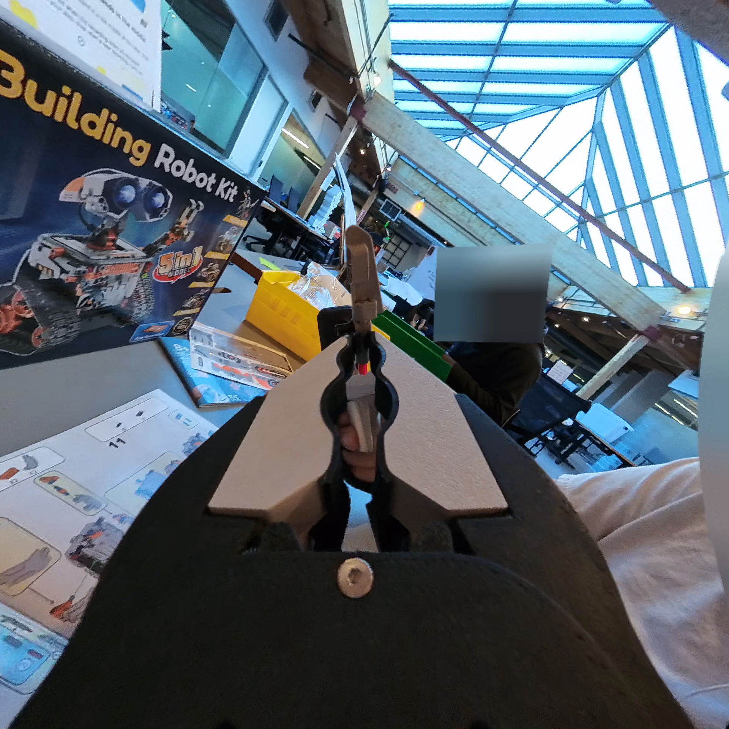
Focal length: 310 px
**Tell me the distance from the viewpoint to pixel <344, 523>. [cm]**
about 31.0 cm

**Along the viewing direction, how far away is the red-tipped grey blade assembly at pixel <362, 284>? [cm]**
about 12.8 cm

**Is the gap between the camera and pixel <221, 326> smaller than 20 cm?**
nope

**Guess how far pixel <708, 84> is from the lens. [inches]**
about 144.5 in

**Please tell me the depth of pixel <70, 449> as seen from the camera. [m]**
about 0.221 m

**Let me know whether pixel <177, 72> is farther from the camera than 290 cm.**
yep

